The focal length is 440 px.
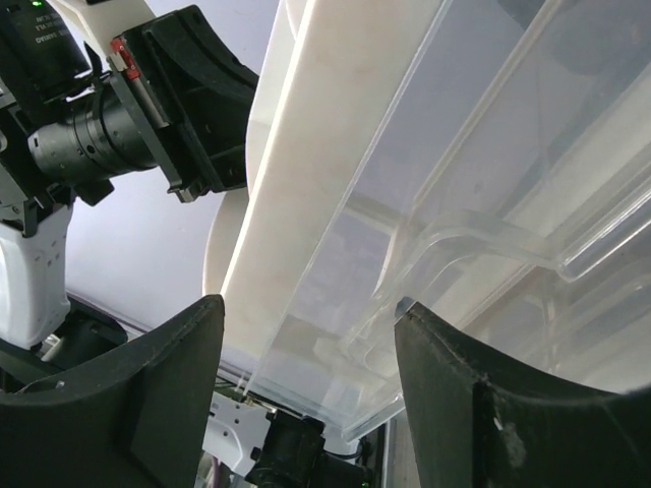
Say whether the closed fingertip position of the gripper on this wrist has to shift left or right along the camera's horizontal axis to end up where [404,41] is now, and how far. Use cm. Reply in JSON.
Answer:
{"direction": "right", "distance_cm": 2.6}

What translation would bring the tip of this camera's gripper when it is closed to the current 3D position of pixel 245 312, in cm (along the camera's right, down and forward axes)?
(-2.9, 1.1, 4.6)

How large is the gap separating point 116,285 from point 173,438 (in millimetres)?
827

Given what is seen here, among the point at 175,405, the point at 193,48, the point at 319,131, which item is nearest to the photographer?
the point at 175,405

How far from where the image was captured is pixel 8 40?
0.26m

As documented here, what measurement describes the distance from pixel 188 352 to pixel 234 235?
0.16 meters

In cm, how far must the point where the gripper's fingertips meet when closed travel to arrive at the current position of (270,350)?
7.0

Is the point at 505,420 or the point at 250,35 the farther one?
the point at 250,35

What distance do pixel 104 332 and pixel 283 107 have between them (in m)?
0.46

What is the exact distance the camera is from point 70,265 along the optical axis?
2.720ft

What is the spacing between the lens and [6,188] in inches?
12.21

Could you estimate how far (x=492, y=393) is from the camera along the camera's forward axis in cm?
6.8

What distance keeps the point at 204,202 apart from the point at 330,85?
633 mm

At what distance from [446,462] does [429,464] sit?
1.4cm

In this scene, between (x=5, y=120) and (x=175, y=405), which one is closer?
(x=175, y=405)

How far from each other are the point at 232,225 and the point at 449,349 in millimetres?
197

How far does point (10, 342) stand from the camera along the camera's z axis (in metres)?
0.44

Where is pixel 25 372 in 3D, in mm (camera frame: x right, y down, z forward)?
(-311, 133, 443)

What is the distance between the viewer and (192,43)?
0.805 ft

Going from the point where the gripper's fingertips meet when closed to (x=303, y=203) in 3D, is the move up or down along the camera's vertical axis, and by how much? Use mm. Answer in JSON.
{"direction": "up", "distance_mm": 33}

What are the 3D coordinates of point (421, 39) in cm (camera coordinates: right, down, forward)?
(2.3, -4.9, 10.6)

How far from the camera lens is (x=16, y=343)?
43.9 cm

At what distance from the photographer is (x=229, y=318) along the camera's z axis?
7.96 inches

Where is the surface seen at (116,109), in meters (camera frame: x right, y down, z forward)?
(-0.128, -0.083, 0.266)

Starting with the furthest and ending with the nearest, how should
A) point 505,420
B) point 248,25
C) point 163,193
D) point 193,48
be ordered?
point 163,193 → point 248,25 → point 193,48 → point 505,420

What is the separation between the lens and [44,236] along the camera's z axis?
0.38 metres

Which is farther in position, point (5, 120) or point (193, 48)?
point (5, 120)
